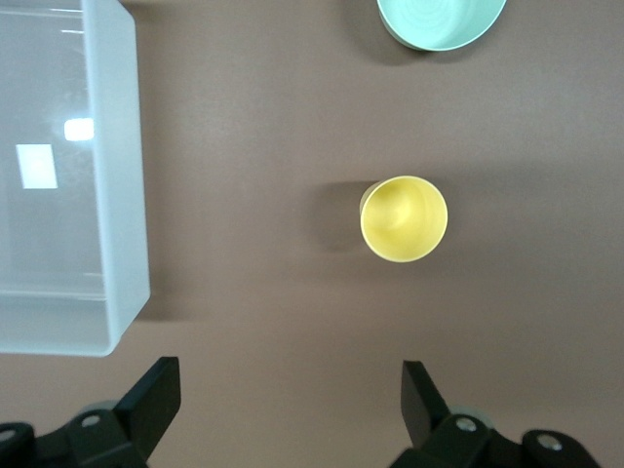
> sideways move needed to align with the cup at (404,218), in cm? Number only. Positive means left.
-10.6
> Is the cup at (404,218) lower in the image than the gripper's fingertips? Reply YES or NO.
NO
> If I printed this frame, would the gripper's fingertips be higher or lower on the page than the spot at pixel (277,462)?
higher
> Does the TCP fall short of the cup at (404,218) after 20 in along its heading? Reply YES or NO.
NO
